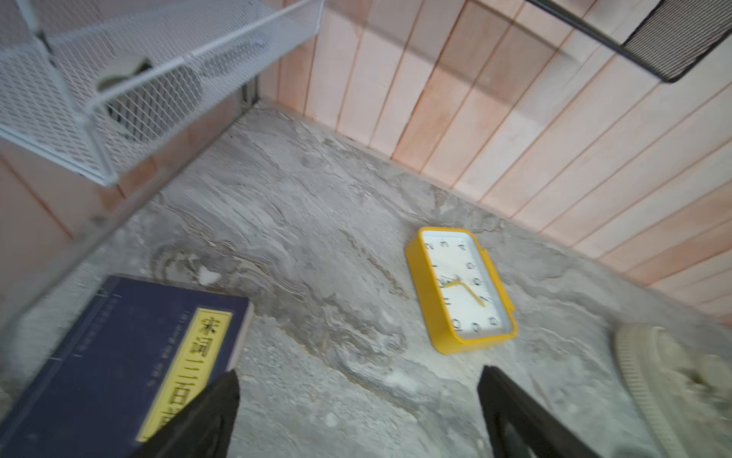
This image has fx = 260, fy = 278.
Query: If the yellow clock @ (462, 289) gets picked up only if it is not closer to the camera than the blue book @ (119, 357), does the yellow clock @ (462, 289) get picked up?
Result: yes
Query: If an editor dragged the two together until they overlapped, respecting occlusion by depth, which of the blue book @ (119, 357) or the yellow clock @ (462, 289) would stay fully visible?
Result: the blue book
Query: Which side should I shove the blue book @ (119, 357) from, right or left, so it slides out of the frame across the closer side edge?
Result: right
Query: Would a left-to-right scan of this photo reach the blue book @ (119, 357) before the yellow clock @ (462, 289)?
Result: yes
